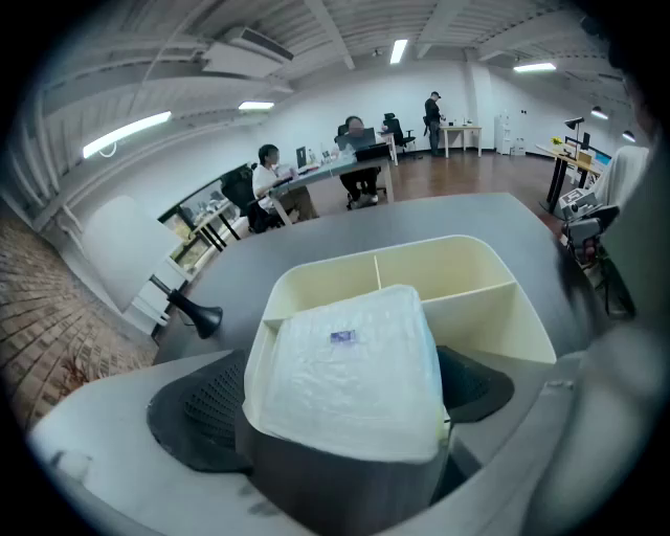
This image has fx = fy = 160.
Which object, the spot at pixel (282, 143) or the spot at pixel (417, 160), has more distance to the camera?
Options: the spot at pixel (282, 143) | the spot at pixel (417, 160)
the spot at pixel (282, 143)
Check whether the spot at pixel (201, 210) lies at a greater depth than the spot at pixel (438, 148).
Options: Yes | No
No
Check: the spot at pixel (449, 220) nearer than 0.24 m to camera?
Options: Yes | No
No
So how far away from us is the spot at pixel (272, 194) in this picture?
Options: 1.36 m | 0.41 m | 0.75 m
1.36 m
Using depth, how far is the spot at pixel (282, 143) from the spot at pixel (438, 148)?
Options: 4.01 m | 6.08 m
4.01 m
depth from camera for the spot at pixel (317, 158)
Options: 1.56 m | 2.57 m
1.56 m
